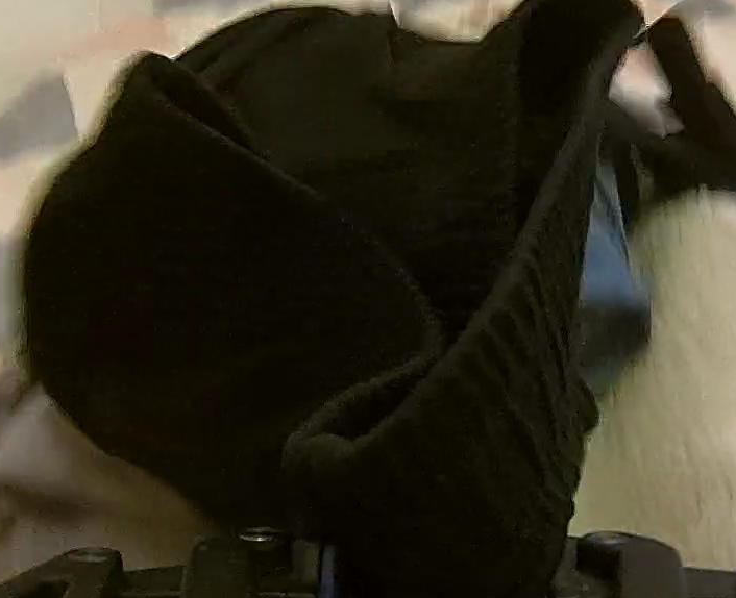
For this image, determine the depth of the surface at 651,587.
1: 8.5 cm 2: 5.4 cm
1
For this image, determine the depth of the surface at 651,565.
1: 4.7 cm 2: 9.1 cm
2
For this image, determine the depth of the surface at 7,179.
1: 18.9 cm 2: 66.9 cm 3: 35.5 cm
2
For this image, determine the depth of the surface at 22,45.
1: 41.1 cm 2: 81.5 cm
2
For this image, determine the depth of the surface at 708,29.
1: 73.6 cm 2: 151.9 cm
1
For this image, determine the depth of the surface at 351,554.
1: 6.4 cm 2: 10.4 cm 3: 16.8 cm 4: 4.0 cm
2
